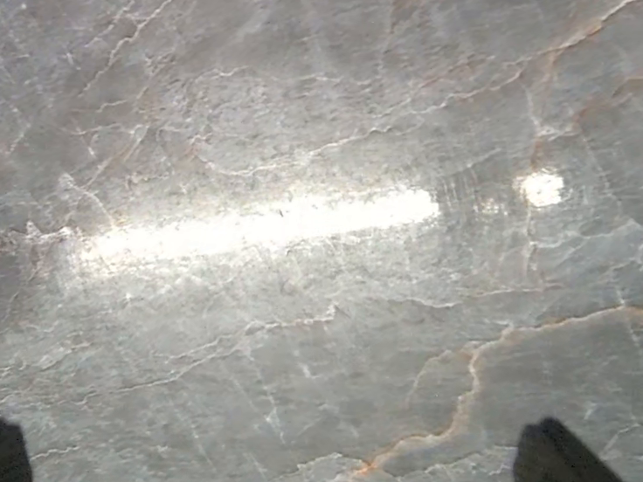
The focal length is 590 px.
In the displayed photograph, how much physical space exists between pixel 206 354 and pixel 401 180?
0.096 m

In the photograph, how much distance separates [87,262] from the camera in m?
0.209

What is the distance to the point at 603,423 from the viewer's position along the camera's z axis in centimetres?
22.5

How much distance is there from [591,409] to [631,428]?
0.015 m

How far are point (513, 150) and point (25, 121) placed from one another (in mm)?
155

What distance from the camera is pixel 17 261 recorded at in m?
0.211

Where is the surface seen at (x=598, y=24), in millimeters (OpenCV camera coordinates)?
(75, -56, 161)

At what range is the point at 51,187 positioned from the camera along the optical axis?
0.195 meters

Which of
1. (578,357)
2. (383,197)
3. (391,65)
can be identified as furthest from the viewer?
(578,357)

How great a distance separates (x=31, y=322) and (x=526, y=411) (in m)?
0.183

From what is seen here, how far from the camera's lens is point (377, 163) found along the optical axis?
0.603 ft

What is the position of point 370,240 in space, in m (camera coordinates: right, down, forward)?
(0.015, -0.002, 0.197)

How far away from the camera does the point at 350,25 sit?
164 mm

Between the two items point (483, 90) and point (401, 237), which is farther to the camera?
point (401, 237)

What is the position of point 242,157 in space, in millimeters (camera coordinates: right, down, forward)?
(-26, -26, 186)

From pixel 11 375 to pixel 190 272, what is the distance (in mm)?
93

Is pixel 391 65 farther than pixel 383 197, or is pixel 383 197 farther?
pixel 383 197

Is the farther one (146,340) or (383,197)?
(146,340)

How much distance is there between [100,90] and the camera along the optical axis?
0.177m

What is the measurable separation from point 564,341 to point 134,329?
0.487ft

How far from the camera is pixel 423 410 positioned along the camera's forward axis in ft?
0.750

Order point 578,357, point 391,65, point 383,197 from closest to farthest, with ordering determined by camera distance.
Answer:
point 391,65 < point 383,197 < point 578,357

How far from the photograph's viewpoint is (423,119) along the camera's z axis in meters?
0.176
